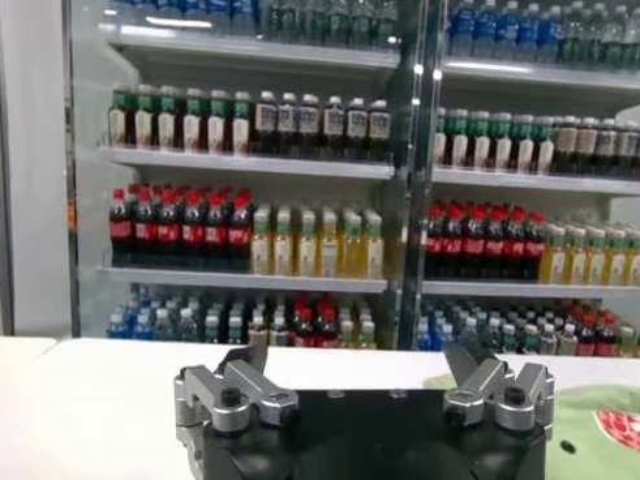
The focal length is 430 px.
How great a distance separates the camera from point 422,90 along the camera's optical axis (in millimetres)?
1238

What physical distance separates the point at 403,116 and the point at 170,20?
0.76 m

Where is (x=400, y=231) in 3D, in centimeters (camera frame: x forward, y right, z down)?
(128.2, 24.2, -2.5)

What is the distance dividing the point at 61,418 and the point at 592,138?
62.77 inches

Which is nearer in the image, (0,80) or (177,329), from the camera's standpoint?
(177,329)

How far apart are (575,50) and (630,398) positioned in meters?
1.32

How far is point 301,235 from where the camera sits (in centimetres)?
136.7

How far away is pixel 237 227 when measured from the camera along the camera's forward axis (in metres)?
1.35

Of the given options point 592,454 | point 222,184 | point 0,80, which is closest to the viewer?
point 592,454

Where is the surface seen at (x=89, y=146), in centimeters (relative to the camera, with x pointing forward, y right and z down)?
(135.2, -71.5, -28.8)

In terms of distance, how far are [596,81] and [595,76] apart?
0.69 inches

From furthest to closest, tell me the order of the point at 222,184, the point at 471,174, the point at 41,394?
the point at 222,184
the point at 471,174
the point at 41,394

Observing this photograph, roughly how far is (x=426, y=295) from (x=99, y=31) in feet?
4.58

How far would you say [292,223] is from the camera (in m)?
1.41

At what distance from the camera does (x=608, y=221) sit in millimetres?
1728

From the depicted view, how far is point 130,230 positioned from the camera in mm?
1334

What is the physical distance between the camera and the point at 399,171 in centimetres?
130.0

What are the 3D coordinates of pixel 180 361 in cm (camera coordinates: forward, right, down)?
(58.2, -18.8, 16.4)

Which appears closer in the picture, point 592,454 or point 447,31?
point 592,454

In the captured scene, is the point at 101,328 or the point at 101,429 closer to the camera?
the point at 101,429

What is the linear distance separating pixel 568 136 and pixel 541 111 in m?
0.32

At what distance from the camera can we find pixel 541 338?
4.645ft

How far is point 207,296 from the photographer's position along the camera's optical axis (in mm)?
1571
